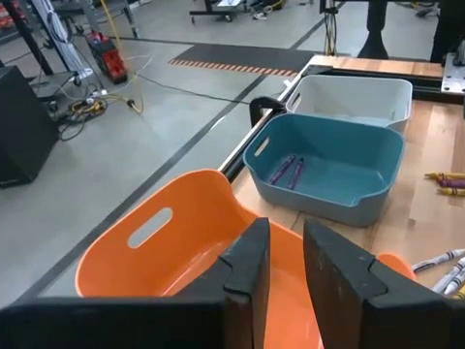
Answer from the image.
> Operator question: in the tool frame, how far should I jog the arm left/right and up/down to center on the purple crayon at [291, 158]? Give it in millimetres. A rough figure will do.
Go 44 mm to the right and 98 mm down.
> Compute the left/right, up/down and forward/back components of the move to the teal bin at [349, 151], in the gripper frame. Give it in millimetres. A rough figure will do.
In the end effector's own frame, reaching the teal bin at [349, 151] takes a move of 132 mm to the right, 76 mm down and 385 mm forward.
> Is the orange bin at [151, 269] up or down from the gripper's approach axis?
For pointing at the orange bin at [151, 269], the required vertical shift in the gripper's frame is down.
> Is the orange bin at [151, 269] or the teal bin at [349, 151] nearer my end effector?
Should be the orange bin.
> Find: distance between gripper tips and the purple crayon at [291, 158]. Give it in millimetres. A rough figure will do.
The purple crayon at [291, 158] is 434 mm away.
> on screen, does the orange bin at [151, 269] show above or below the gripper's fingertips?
In the image, the orange bin at [151, 269] is below the gripper's fingertips.
